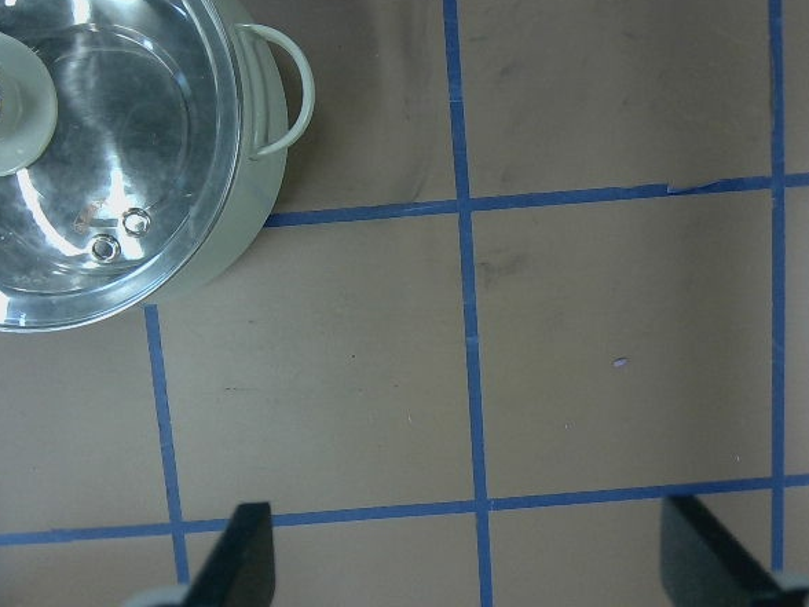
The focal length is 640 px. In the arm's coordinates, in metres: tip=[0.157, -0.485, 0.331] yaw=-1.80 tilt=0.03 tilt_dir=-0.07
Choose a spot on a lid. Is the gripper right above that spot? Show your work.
Lid: pixel (96, 138)
Where the gripper would land: (433, 324)
Offset right in the picture ≈ -0.193 m
Offset up in the picture ≈ 0.127 m
Picture right, in the arm's axes = (cos(yaw), sin(yaw)) = (cos(-1.80), sin(-1.80)) = (-0.227, -0.974)
Picture up, in the arm's axes = (-sin(yaw), cos(yaw)) = (0.974, -0.227)
Move = offset right × picture right + offset up × picture up = -0.193 × (-0.227, -0.974) + 0.127 × (0.974, -0.227) = (0.168, 0.159) m
Goal = tip + move = (0.157, -0.485) + (0.168, 0.159) = (0.325, -0.326) m
Distance to move = √(0.168² + 0.159²) = 0.231 m
Lined up (within 0.02 m)? 0.231 ≥ 0.02, so no
